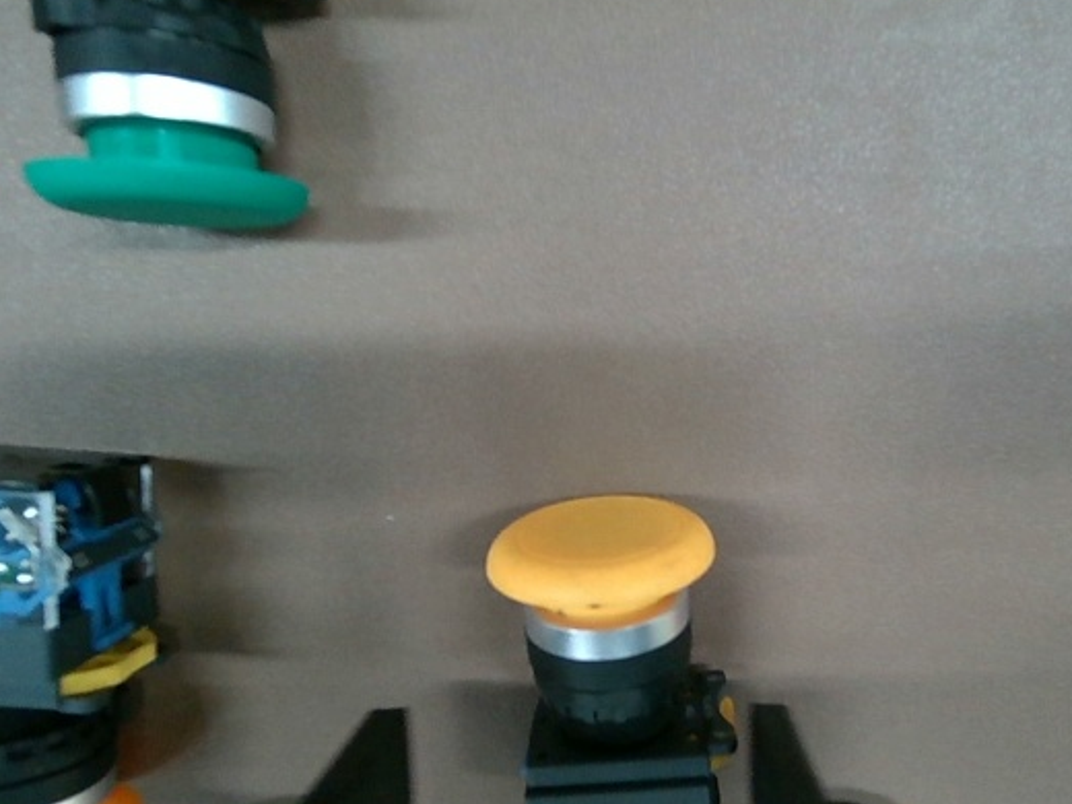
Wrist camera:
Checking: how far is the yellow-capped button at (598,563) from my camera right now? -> The depth of the yellow-capped button at (598,563) is 129 millimeters.
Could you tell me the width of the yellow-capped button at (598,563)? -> Measured across, the yellow-capped button at (598,563) comes to 37 millimeters.
